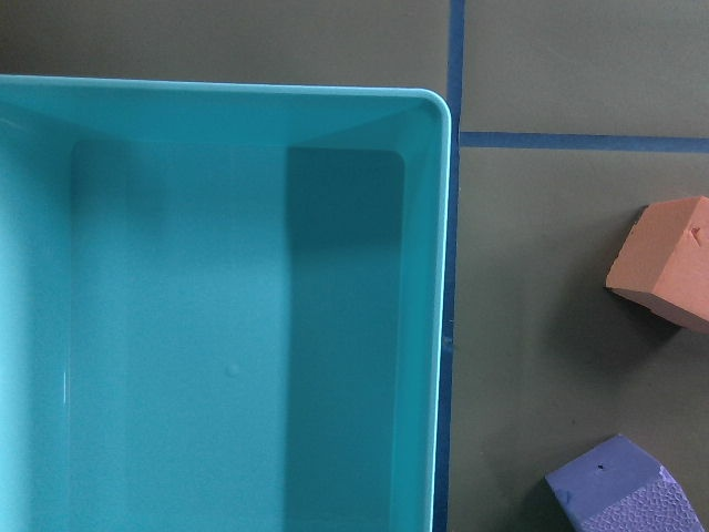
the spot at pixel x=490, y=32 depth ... 34 cm
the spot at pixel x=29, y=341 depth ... 31 cm
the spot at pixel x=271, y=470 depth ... 35 cm
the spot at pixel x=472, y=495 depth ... 35 cm
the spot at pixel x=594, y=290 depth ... 35 cm
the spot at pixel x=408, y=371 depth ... 31 cm
